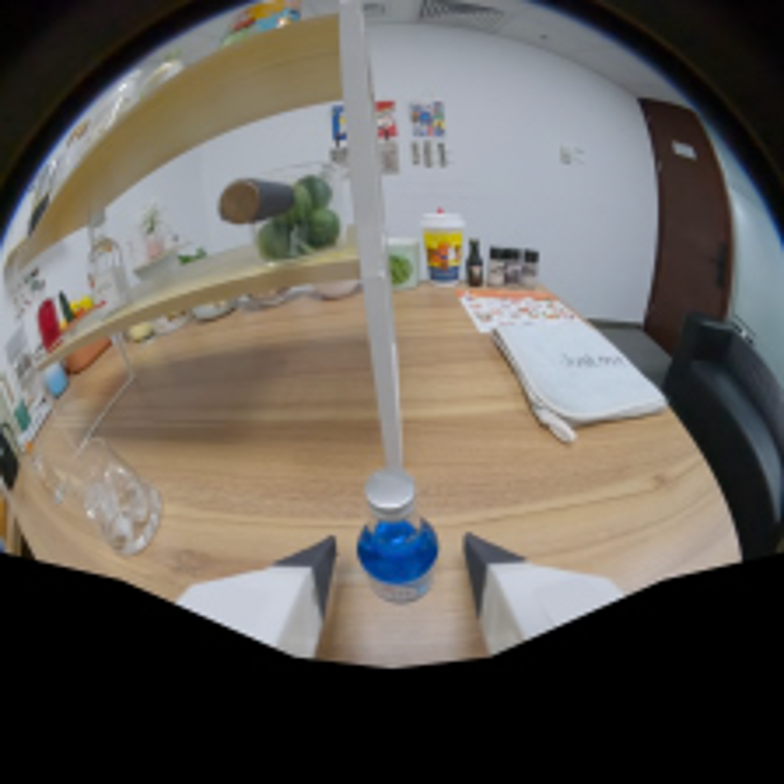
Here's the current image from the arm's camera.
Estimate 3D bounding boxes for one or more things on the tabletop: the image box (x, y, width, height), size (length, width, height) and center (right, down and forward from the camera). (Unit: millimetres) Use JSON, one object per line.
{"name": "blue liquid bottle", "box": [357, 469, 81, 133], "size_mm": [36, 28, 100], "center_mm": [3, 79, 129]}

